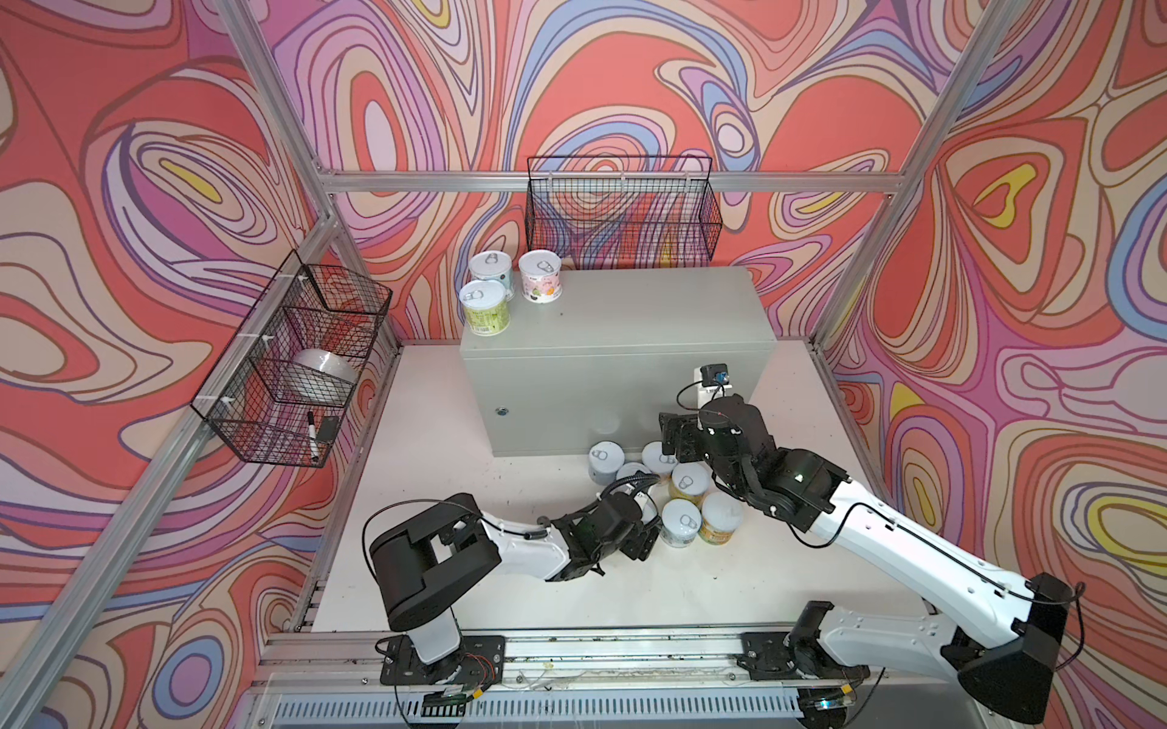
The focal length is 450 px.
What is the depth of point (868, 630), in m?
0.580
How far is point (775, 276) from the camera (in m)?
1.134
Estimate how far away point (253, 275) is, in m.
0.748
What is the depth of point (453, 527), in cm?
52.1
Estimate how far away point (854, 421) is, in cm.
113.0
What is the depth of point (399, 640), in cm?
76.0
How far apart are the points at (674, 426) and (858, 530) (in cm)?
26.4
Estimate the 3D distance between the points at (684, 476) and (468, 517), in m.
0.518
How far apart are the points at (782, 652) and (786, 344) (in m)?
0.803
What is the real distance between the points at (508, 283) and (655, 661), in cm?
70.3
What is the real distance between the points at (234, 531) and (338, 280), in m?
0.522
